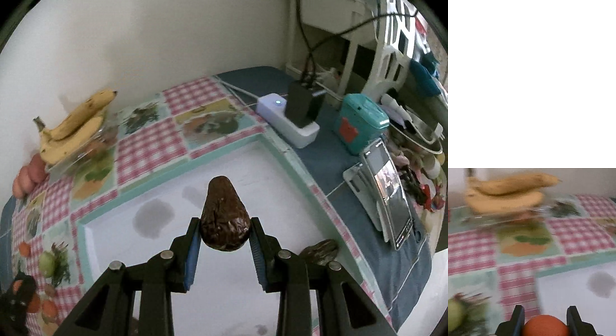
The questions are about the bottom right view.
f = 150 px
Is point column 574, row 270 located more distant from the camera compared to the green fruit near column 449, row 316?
yes
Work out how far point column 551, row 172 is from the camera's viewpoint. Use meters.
0.408 meters
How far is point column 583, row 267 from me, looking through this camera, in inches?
9.5 inches
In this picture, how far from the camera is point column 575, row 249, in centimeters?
28.6 centimeters
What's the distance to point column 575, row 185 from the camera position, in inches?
17.5 inches
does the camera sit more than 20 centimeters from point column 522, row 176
yes
